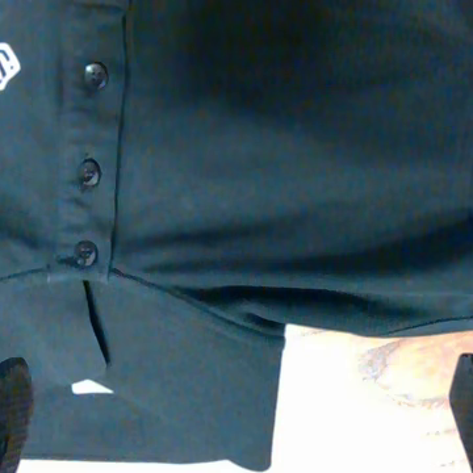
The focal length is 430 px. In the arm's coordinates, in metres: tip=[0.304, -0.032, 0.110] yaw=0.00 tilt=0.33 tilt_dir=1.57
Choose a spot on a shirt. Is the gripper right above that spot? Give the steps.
Shirt: at (141, 179)
Going straight down, the gripper lands at: (239, 281)
Gap right in the picture ≈ -0.049 m
Gap up in the picture ≈ 0.051 m
Picture right, in the arm's axes = (cos(yaw), sin(yaw)) = (cos(0.00), sin(0.00)) = (1.000, 0.000)
Picture up, in the arm's axes = (-sin(yaw), cos(yaw)) = (0.000, 1.000)
Move = gap right × picture right + gap up × picture up = -0.049 × (1.000, 0.000) + 0.051 × (0.000, 1.000) = (-0.049, 0.051) m
Target = tip + move = (0.304, -0.032) + (-0.049, 0.051) = (0.255, 0.019) m
Length of the move = √((-0.049)² + 0.051²) = 0.071 m
Lined up (within 0.02 m)? 0.071 ≥ 0.02, so no
